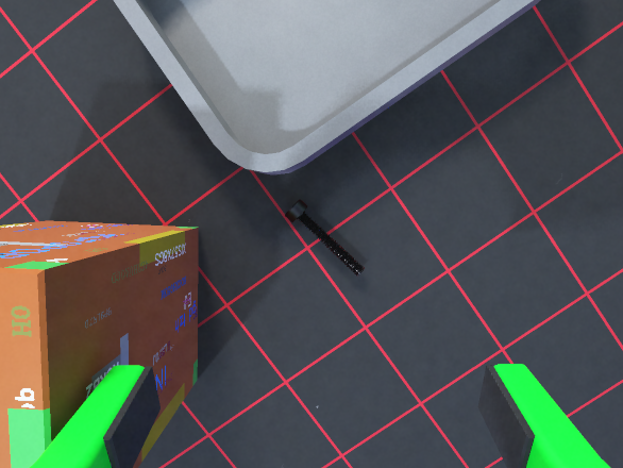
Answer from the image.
**Question:** Measured from the camera, is the box located at (79,329) farther than the point at (536,294)? Format: JSON
**Answer:** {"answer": false}

**Question:** Estimate depth: the bolt located at (323,236). Answer in millimeters. Format: JSON
**Answer:** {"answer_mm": 164}

**Question:** I want to know how far the point at (560,310) is from the camera. Answer in millimeters. Format: JSON
**Answer:** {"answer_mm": 170}

**Question:** Can you tell me whether the point at (290,46) or the point at (123,344) is closer to the camera? Format: JSON
**Answer:** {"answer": "point at (123,344)"}

**Question:** The point at (355,340) closer than 300 mm to the lens? Format: JSON
**Answer:** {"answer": true}

